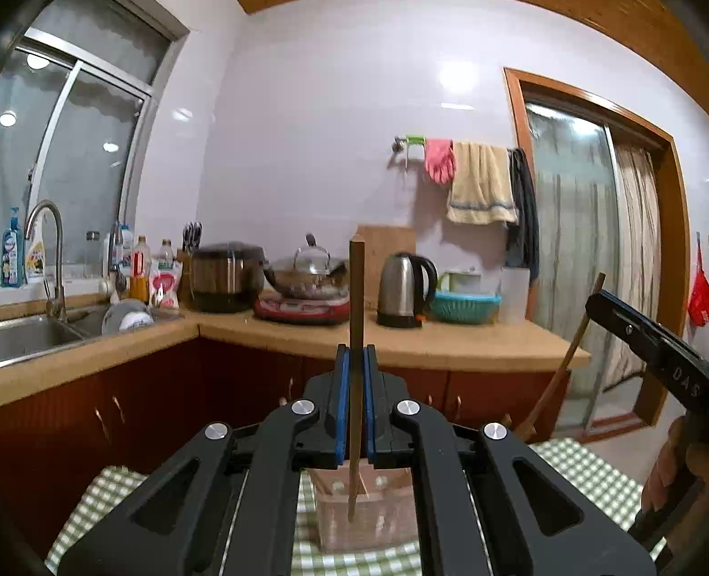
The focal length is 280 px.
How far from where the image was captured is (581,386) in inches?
49.72

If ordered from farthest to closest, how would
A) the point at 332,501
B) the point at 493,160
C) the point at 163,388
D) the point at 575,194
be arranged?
1. the point at 575,194
2. the point at 493,160
3. the point at 163,388
4. the point at 332,501

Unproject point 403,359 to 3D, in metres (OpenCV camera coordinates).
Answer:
(0.114, 0.167, 0.630)

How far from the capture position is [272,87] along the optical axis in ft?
4.096

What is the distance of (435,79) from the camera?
42.53 inches

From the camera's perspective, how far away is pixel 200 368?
2.519 ft

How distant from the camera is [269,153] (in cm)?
127.7

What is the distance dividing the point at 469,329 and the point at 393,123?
983mm

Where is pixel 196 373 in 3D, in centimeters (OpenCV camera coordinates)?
(-49.9, 27.0, 74.9)

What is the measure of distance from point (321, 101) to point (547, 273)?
154.4 centimetres

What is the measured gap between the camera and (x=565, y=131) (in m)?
1.171

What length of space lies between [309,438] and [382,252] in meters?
1.124

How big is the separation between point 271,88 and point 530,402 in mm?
1859

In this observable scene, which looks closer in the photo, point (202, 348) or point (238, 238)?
point (202, 348)

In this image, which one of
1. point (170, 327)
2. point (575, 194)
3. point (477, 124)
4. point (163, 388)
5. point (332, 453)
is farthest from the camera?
point (575, 194)

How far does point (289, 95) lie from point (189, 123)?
596mm

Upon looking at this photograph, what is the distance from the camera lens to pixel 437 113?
3.605ft

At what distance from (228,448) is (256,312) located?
847 millimetres

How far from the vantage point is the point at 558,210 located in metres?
1.255

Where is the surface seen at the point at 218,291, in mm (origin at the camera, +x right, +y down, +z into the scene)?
(-463, 12, 867)

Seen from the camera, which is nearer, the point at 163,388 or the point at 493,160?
the point at 163,388

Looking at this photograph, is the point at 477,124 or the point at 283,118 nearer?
the point at 477,124

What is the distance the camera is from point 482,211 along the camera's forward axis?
40.53 inches
